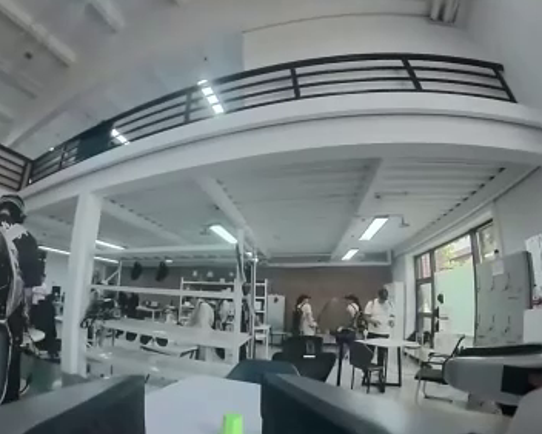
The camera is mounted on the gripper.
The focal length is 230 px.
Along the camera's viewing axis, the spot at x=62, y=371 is 1.69 m out.
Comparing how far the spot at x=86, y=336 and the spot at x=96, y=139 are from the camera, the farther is the spot at x=96, y=139.
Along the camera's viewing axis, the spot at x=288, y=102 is 2.20 m out.
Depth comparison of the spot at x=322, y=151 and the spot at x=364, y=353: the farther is the spot at x=364, y=353.
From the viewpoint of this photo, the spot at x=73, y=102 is 3.75 m away.
